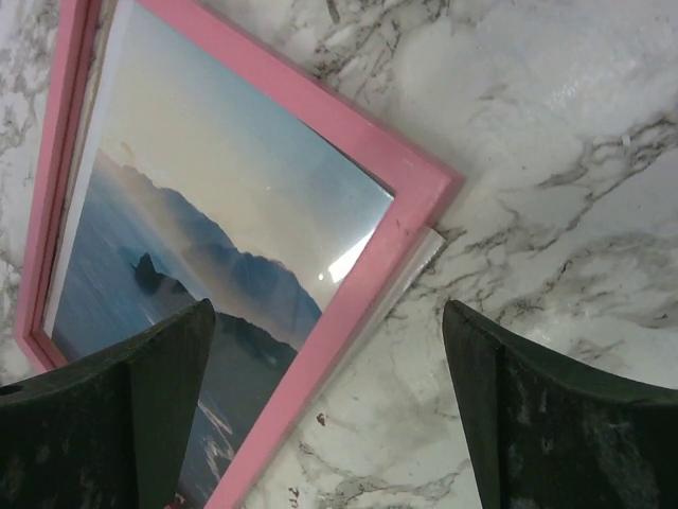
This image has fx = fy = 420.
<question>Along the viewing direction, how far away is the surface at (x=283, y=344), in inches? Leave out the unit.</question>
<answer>11.5</answer>
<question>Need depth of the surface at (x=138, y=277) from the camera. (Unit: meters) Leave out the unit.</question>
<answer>0.363</answer>
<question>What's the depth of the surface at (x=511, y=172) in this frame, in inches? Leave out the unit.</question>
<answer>7.9</answer>
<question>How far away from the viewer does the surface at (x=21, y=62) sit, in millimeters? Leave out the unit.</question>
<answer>401</answer>
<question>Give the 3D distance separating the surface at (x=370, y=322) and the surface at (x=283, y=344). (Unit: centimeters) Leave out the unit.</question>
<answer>7.1</answer>
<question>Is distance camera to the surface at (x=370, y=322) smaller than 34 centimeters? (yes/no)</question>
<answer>Yes.</answer>
